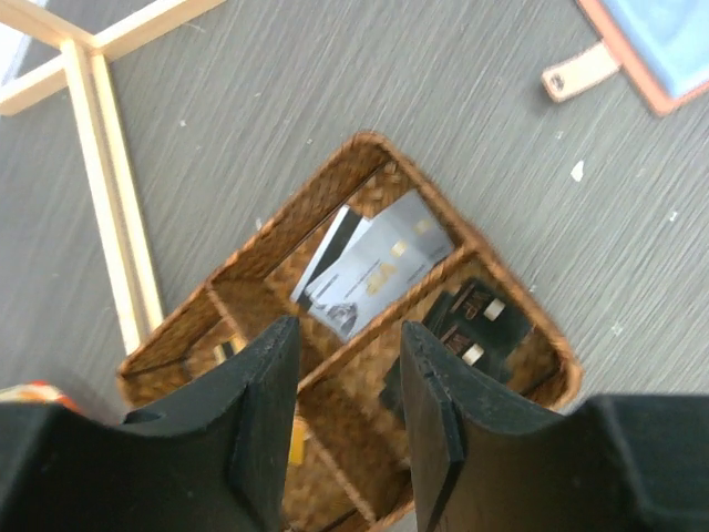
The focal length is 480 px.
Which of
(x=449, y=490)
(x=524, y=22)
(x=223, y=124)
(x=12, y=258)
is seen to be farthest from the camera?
(x=12, y=258)

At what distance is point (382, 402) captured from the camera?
14.06 inches

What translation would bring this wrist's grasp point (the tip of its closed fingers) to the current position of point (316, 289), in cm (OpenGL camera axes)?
(-2.7, 0.0, -22.2)

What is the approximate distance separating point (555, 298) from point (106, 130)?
15.45 inches

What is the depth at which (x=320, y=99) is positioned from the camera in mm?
376

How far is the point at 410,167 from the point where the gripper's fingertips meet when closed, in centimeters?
15.0

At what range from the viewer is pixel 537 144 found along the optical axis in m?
0.323

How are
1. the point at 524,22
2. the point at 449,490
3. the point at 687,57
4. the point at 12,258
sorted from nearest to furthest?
the point at 449,490 < the point at 687,57 < the point at 524,22 < the point at 12,258

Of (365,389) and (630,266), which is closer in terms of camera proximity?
(630,266)

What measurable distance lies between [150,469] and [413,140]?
1.084ft

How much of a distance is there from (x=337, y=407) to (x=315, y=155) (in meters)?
0.192

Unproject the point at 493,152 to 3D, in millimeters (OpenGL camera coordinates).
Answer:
(97, 79, -333)

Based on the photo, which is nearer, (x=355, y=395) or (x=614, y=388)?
(x=614, y=388)

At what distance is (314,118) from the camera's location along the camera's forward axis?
0.377 meters

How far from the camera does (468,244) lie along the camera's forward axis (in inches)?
10.33

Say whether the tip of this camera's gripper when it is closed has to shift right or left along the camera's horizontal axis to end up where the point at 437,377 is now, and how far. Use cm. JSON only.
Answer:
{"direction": "right", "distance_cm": 1.9}

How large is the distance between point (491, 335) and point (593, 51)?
199 millimetres

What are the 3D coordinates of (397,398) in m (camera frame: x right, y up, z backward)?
(0.031, -0.097, -0.352)

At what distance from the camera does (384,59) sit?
1.177 feet

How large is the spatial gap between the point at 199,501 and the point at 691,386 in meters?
0.331

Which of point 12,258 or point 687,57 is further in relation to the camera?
point 12,258

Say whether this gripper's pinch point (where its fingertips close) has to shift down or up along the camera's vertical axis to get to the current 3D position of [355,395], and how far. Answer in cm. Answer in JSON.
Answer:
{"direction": "down", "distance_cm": 8.0}

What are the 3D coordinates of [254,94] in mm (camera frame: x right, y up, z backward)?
(-83, 141, -395)

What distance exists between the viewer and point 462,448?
0.061 m

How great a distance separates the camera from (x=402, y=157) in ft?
0.902

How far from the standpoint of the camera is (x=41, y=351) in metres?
0.472

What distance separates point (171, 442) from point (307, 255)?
330 mm
